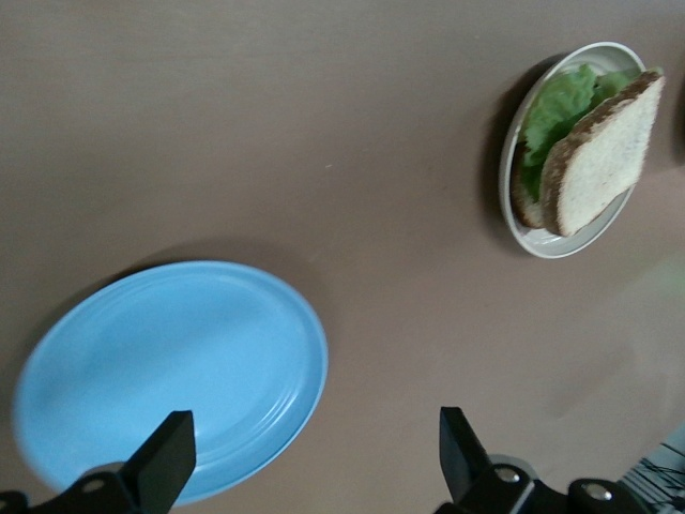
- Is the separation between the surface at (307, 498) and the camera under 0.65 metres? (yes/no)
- yes
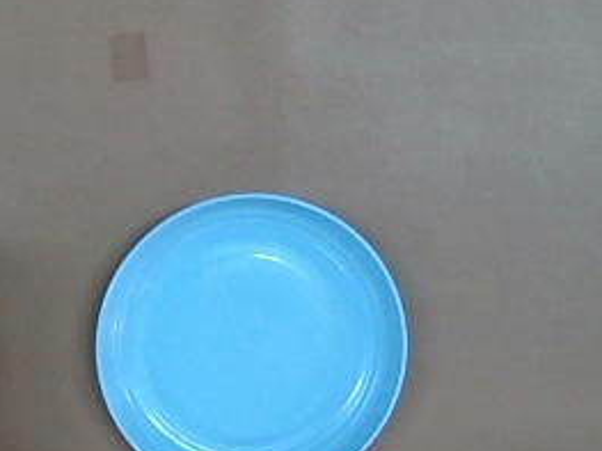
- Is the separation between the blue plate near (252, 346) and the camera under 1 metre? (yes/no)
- yes
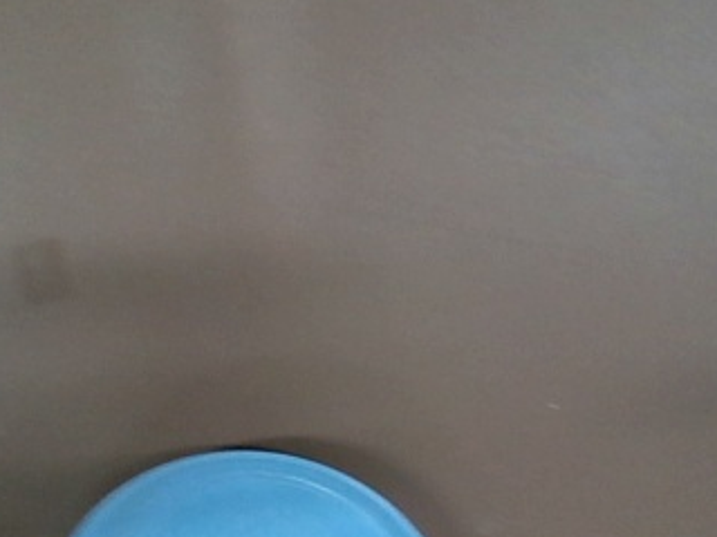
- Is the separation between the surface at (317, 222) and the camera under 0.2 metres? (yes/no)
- no
